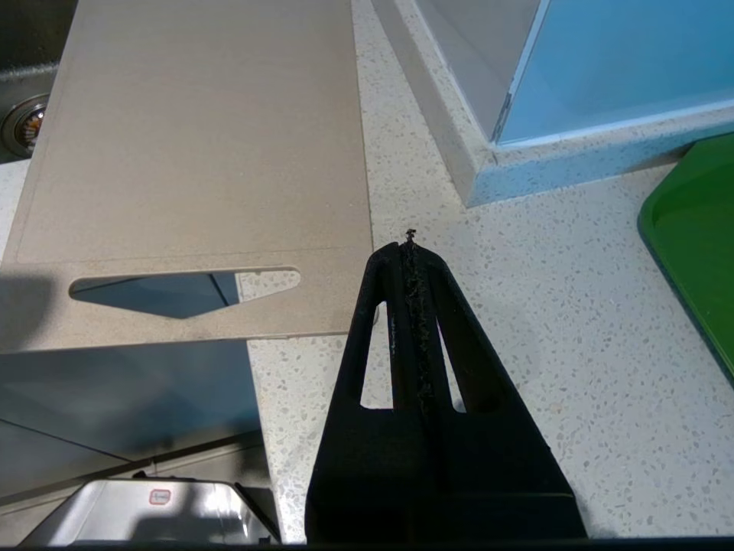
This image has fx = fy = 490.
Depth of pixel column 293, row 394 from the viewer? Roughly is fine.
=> Approximately 30 cm.
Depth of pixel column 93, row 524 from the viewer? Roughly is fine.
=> Approximately 82 cm.
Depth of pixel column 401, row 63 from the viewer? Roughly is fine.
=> Approximately 42 cm.
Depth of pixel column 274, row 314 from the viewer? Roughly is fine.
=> Approximately 32 cm.
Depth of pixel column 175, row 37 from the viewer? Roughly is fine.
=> Approximately 43 cm.
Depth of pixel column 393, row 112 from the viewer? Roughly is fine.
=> Approximately 40 cm.
